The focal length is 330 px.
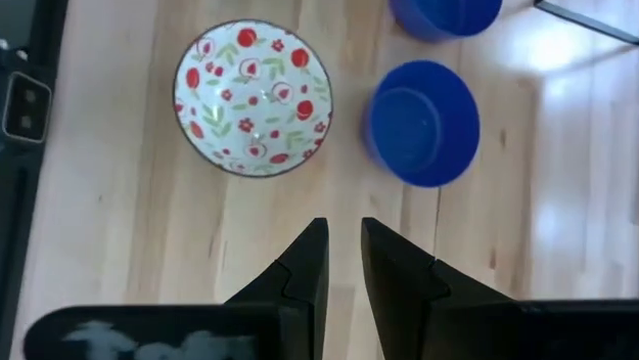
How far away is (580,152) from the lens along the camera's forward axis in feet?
1.415

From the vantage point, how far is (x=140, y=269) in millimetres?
274

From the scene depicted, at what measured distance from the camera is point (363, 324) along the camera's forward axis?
331mm

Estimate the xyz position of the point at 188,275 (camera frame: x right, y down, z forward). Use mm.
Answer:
(-113, 82, 284)

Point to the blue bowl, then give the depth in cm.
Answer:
(422, 122), 35.8 cm

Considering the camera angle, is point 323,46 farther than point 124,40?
Yes

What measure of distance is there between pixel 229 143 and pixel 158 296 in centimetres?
14.1

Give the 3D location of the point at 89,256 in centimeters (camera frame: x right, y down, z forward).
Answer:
(-18.4, 6.1, 26.3)

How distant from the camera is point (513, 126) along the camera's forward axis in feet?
1.308

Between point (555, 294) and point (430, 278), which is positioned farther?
point (555, 294)

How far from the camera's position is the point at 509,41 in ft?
1.314

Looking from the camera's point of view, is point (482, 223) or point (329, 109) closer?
point (329, 109)

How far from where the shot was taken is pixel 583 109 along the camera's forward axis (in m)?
0.434

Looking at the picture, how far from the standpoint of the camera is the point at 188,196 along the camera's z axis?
287mm

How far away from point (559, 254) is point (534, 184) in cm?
9.7

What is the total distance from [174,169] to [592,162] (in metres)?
0.511

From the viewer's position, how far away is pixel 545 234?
409 millimetres

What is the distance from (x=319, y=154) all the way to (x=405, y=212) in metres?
0.111
